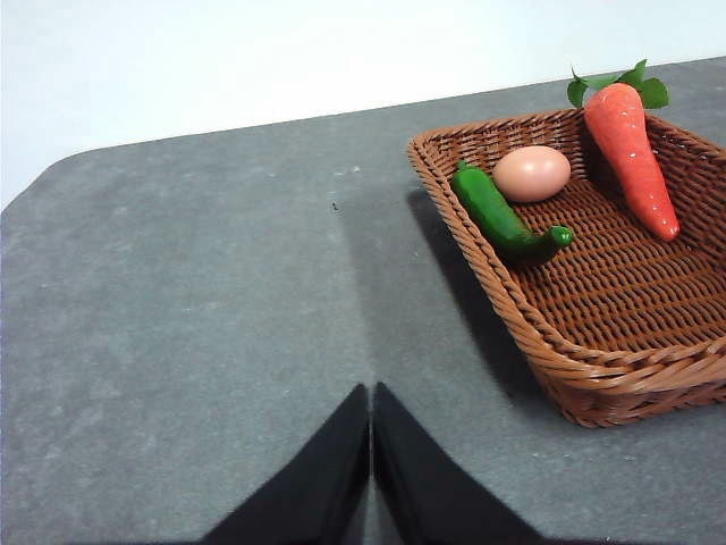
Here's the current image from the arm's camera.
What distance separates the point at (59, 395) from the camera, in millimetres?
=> 321mm.
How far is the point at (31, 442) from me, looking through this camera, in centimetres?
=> 29.2cm.
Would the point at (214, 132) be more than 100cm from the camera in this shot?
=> No.
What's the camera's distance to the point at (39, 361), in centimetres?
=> 35.2cm.
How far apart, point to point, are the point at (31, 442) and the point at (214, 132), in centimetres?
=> 54.6cm.
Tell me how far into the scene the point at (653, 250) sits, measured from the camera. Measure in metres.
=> 0.358m.
